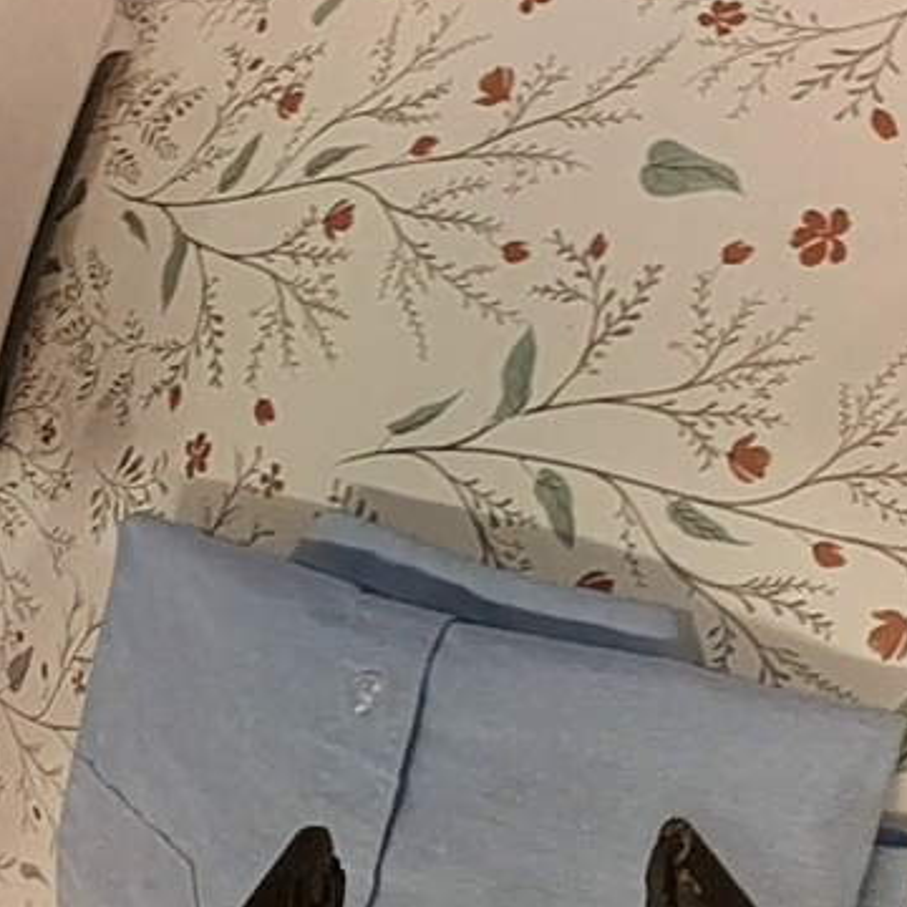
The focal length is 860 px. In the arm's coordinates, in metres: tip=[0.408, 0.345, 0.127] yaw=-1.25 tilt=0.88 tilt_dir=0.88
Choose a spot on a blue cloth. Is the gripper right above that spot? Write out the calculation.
Blue cloth: at (495, 772)
Going straight down, the gripper lands at: (732, 758)
Error right in the picture ≈ -0.057 m
Error up in the picture ≈ -0.002 m
Picture right, in the arm's axes = (cos(yaw), sin(yaw)) = (cos(-1.25), sin(-1.25)) = (0.315, -0.949)
Picture up, in the arm's axes = (-sin(yaw), cos(yaw)) = (0.949, 0.315)
Move = error right × picture right + error up × picture up = -0.057 × (0.315, -0.949) + (-0.002) × (0.949, 0.315) = (-0.020, 0.053) m
Target = tip + move = (0.408, 0.345) + (-0.020, 0.053) = (0.388, 0.398) m
Distance to move = √((-0.020)² + 0.053²) = 0.057 m
Lined up (within 0.02 m)? 0.057 ≥ 0.02, so no
